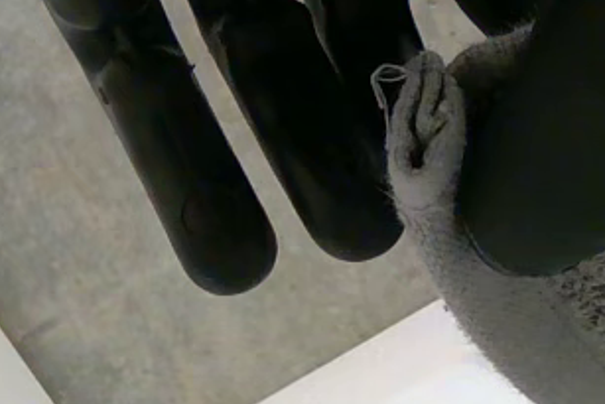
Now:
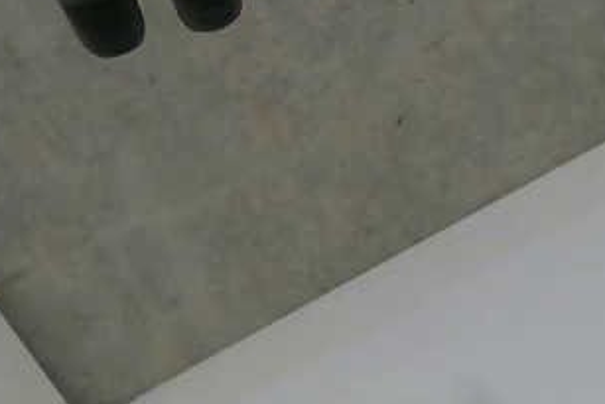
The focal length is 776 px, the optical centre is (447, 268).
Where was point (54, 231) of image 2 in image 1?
[83, 278]
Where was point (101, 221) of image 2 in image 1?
[132, 267]
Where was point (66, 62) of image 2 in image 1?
[98, 102]
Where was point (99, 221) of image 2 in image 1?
[130, 267]
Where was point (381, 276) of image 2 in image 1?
[427, 319]
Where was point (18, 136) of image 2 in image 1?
[48, 180]
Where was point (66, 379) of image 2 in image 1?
out of view
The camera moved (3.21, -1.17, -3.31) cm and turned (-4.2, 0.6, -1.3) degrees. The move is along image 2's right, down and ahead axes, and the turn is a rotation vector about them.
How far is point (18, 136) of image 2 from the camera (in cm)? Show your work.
Same point in image 1: (48, 180)
Lens distortion: small
With the camera's turn undone = (48, 180) rotated by (4.2, -0.6, 1.3) degrees = (36, 112)
Disparity in y = 112 - 136 = -24 px
Pixels from centre = 112 - 268 = -156 px
Depth = (focal length * move down - pixels from centre * move ahead) / disparity = (776 * (-1.17) - (-156) * (-3.31)) / (-24) = (-907.92 - 516.36) / (-24) = -1424.28 / (-24) = 59.3 cm
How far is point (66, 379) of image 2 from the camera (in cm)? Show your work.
Same point in image 1: out of view, so can't triangulate
Estimated depth ≈ 64.9 cm
